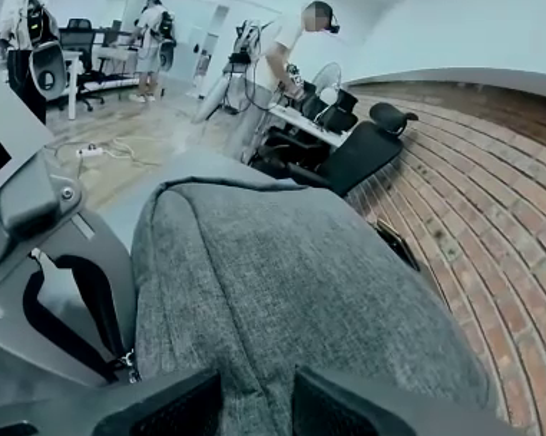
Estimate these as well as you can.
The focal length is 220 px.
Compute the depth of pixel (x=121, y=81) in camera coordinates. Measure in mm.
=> 2899 mm
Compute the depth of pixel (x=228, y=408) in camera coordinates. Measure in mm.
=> 85 mm
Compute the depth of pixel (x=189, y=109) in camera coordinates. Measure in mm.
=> 3271 mm
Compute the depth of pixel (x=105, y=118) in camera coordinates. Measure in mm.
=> 2186 mm
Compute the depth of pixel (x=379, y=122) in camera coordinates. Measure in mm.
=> 1168 mm
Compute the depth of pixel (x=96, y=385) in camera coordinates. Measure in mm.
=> 85 mm
